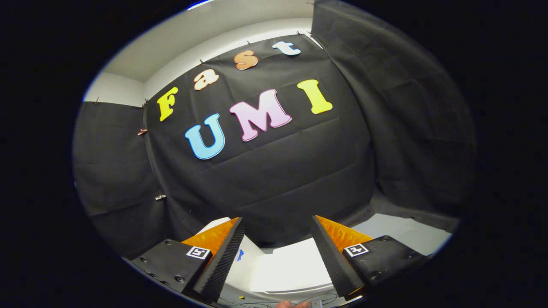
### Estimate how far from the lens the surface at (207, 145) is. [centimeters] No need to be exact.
Its depth is about 88 centimeters.

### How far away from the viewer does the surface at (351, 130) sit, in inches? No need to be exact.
About 34 inches from the camera.

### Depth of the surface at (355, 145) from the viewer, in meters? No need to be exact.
It's about 0.87 meters away.

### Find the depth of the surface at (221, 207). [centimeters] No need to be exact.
Approximately 90 centimeters.

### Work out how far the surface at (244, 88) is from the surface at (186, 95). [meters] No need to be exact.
Straight line: 0.58 meters.

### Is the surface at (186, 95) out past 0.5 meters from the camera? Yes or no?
yes

